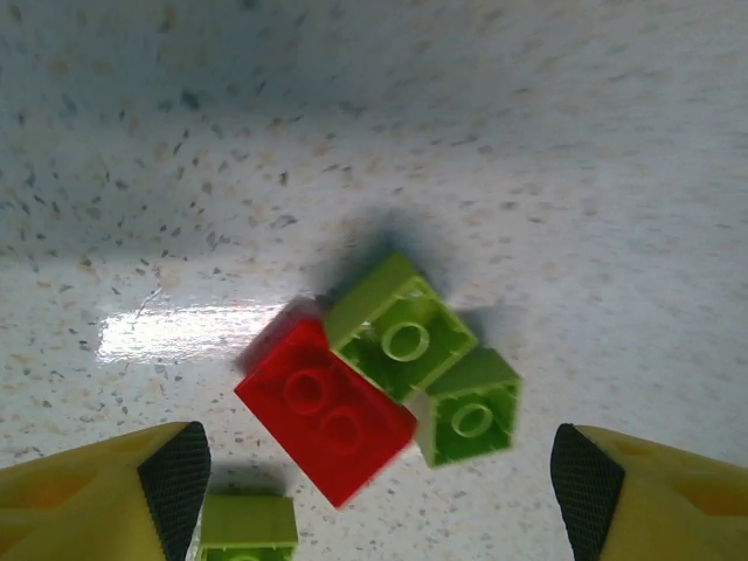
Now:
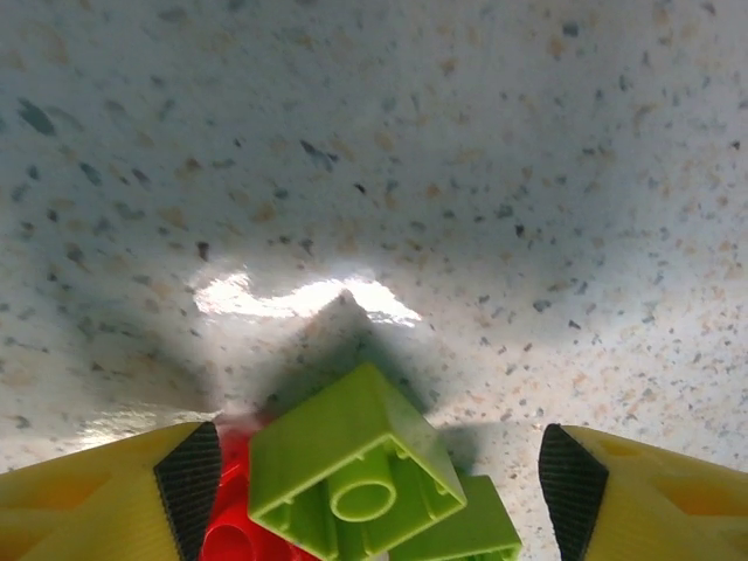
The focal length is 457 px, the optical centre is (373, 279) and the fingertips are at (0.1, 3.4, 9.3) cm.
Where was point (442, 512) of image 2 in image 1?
[459, 347]
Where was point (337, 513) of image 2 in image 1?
[389, 354]
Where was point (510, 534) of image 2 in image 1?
[511, 373]
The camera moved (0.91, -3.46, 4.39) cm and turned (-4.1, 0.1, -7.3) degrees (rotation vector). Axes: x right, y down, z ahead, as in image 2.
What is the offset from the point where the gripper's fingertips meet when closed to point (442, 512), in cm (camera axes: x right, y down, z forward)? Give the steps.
Match in image 1: (459, 347)
Lens distortion: small
With the camera's turn undone = (459, 347) rotated by (4.1, -0.1, 7.3) degrees = (450, 324)
Parallax in y = 324 - 512 = -188 px
Pixels from centre = 324 - 279 = 45 px
Depth = (focal length * move down - pixels from centre * move ahead) / parallax = (457 * (-3.46) - 45 * 4.39) / (-188) = (-1581.22 - 197.55) / (-188) = -1778.77 / (-188) = 9.5 cm
Right of the camera = (x - centre x) * depth / focal length = (442 - 373) * 9.5 / 457 = 1.4 cm
Down from the camera = (y - centre y) * depth / focal length = (512 - 279) * 9.5 / 457 = 4.8 cm
From the fingertips = (right, down, depth) - fingertips = (1.4, 4.8, 9.5) - (0.1, 3.4, 9.3) = (1.3, 1.4, 0.2) cm
If I closed now, would that point be between the fingertips? maybe
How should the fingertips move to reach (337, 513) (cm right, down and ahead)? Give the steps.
Match in image 1: (389, 354)
Lens distortion: small
With the camera's turn undone = (389, 354) rotated by (4.1, -0.1, 7.3) degrees = (381, 322)
Parallax in y = 322 - 513 = -191 px
Pixels from centre = 322 - 279 = 43 px
Depth = (focal length * move down - pixels from centre * move ahead) / parallax = (457 * (-3.46) - 43 * 4.39) / (-191) = (-1581.22 - 188.77) / (-191) = -1769.99 / (-191) = 9.3 cm
Right of the camera = (x - centre x) * depth / focal length = (337 - 373) * 9.3 / 457 = -0.7 cm
Down from the camera = (y - centre y) * depth / focal length = (513 - 279) * 9.3 / 457 = 4.8 cm
From the fingertips = (right, down, depth) - fingertips = (-0.7, 4.8, 9.3) - (0.1, 3.4, 9.3) = (-0.8, 1.4, 0.0) cm
If I closed now, would that point be between the fingertips? maybe
